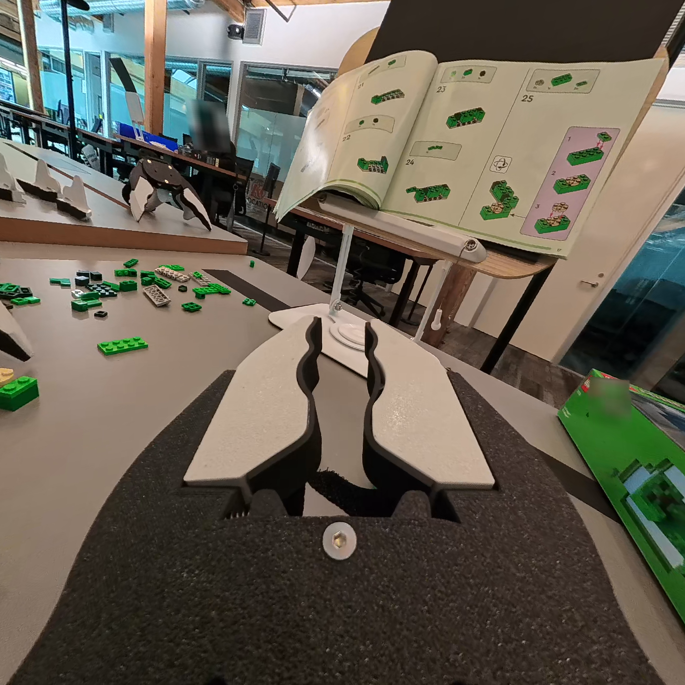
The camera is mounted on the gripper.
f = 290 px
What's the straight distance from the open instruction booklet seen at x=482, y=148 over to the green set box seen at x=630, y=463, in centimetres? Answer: 32.4 cm
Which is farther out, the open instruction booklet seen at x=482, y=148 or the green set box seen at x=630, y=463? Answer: The open instruction booklet
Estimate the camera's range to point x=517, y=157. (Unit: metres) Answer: 0.278 m
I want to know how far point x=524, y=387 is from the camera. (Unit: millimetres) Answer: 2304 mm
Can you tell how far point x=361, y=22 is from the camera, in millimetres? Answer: 3503 mm
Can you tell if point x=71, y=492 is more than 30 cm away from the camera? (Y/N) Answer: N
